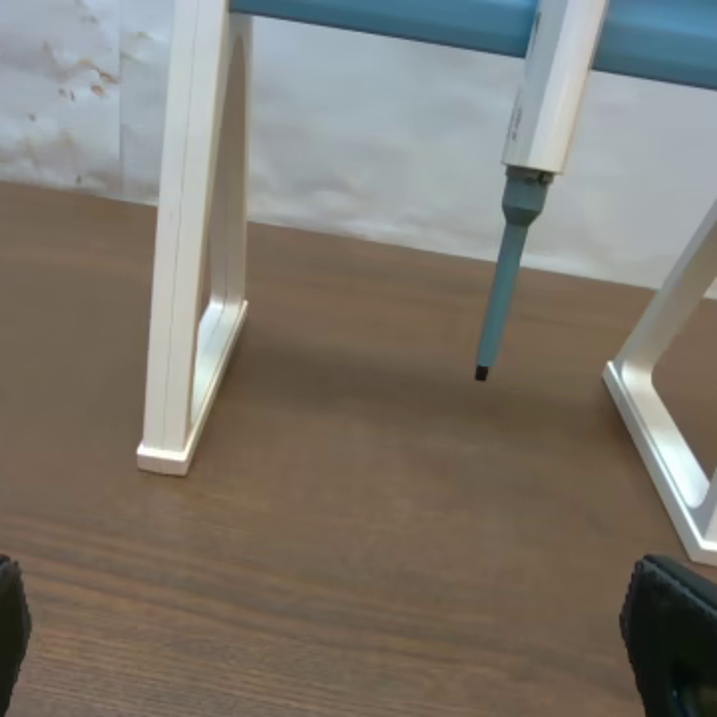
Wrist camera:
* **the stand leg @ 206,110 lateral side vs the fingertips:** Left
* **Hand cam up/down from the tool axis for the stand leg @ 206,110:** Up
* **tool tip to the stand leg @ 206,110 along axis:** 21.0 cm
